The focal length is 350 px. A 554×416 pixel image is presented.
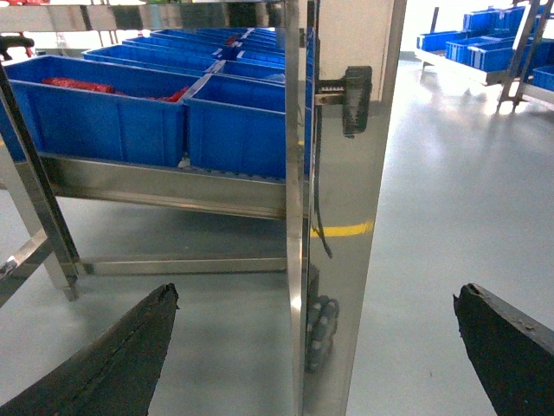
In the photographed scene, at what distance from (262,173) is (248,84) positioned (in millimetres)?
359

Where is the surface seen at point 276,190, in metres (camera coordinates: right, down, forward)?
(-0.016, -0.062, 0.861)

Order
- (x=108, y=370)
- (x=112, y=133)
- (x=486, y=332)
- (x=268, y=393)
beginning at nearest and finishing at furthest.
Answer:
(x=108, y=370), (x=486, y=332), (x=268, y=393), (x=112, y=133)

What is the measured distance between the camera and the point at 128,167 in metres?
0.82

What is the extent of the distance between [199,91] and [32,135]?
0.41 meters

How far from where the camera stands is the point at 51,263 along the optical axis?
2.625 ft

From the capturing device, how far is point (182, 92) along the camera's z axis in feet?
3.46

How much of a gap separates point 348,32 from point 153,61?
154.6 centimetres

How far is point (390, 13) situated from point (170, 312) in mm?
139

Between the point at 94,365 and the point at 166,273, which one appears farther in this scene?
the point at 166,273

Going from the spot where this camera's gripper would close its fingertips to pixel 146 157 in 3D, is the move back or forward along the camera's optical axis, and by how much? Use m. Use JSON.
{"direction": "forward", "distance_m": 0.761}

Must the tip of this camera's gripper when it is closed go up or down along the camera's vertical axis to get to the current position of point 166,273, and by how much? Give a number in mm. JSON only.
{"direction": "down", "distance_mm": 142}

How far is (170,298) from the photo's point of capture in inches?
3.67

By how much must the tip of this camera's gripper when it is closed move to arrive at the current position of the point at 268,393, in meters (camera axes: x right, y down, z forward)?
(-0.037, 0.330, 0.578)

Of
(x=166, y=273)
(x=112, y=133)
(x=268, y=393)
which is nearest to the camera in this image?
(x=268, y=393)

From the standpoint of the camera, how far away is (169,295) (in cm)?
9.2

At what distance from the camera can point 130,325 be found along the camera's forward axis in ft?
0.25

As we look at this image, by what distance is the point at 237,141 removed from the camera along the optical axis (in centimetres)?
85.6

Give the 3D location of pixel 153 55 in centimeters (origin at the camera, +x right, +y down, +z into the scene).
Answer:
(-55.2, -67.9, 145.9)

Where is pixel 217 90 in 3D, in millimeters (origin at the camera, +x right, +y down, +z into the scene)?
(-206, -393, 1083)

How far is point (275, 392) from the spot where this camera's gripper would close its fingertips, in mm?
667

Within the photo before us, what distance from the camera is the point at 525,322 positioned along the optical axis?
8.3 cm

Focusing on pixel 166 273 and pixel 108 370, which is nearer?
pixel 108 370

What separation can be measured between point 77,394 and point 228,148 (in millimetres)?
836

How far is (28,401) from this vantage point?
0.06 m

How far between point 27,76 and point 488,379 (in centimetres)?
118.1

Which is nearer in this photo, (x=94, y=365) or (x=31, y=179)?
(x=94, y=365)
